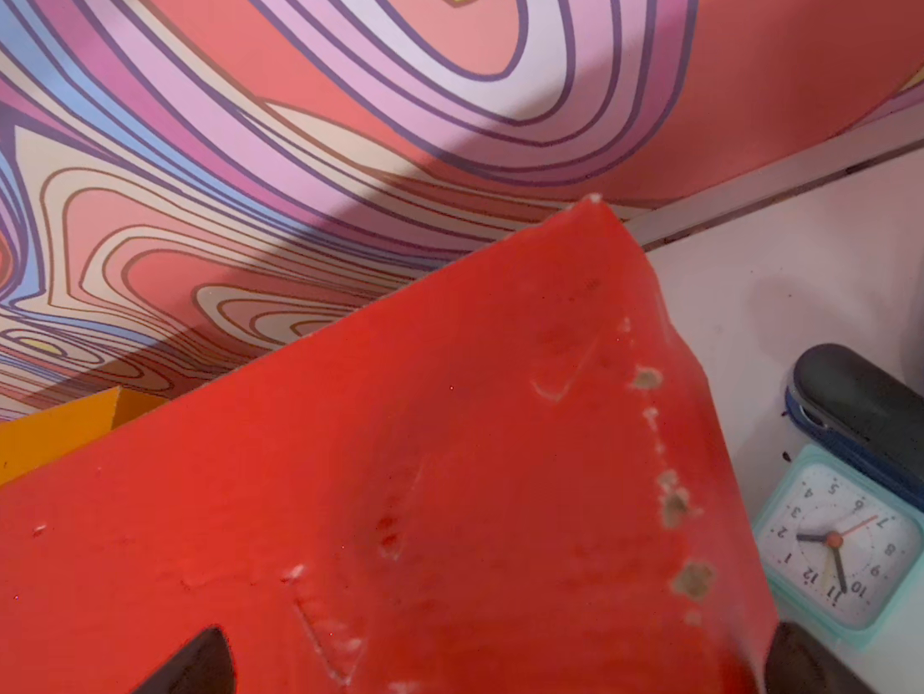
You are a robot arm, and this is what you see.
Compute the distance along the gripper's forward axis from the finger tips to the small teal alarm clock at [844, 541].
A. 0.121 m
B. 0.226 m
A. 0.121 m
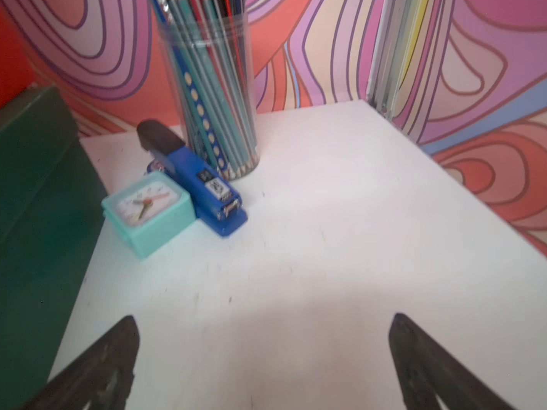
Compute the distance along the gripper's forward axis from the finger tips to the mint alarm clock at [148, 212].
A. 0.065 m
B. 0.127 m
B. 0.127 m
